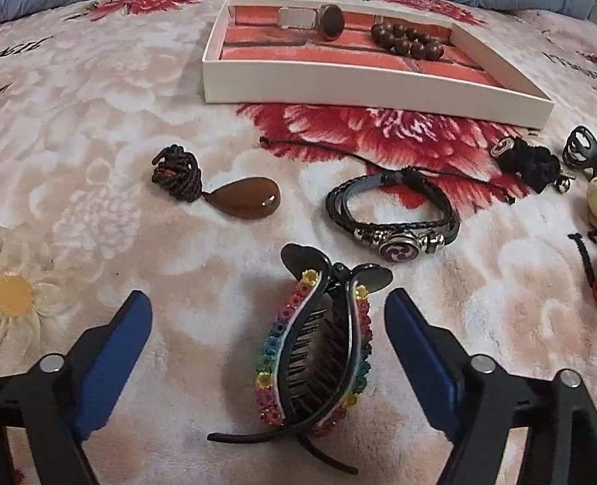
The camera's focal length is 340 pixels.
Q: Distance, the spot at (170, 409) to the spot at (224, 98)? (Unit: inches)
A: 8.2 inches
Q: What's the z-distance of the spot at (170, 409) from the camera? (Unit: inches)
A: 4.4 inches
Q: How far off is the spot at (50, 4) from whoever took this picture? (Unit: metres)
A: 0.522 metres
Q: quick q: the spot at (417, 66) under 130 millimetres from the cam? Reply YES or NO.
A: NO
